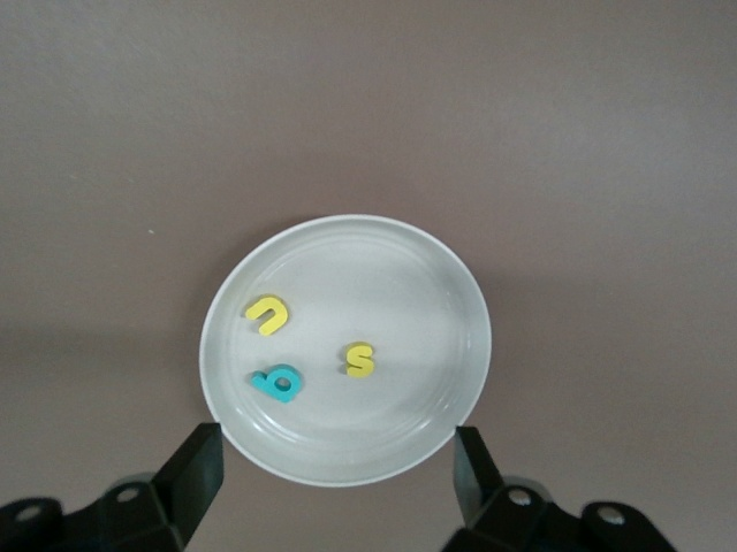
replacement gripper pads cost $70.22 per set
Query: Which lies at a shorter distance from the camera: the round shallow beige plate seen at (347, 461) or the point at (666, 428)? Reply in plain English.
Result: Of the two, the round shallow beige plate seen at (347, 461) and the point at (666, 428), the one nearest the camera is the round shallow beige plate seen at (347, 461).
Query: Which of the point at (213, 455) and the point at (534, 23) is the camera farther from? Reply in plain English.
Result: Of the point at (213, 455) and the point at (534, 23), the more distant from the viewpoint is the point at (534, 23).
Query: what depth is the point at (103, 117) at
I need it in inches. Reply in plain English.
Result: The camera sees the point at (103, 117) at a depth of 10.4 inches.
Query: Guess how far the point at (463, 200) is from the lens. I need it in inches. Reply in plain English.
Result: Measured from the camera, the point at (463, 200) is 12.5 inches away.
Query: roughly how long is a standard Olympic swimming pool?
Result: An Olympic pool is 50 metres long.
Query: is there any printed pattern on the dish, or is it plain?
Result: plain, no print
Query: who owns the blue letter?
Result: can't tell from the photo
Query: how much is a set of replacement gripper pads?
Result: $70.22
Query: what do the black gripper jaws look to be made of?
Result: probably metal or hard plastic
